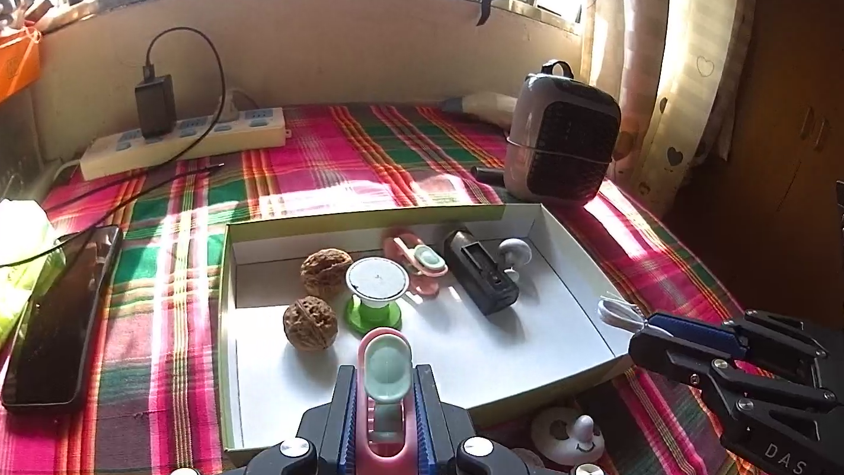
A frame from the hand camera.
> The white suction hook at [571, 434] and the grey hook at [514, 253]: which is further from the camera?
grey hook
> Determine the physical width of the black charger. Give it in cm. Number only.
2.7
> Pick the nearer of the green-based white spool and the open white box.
green-based white spool
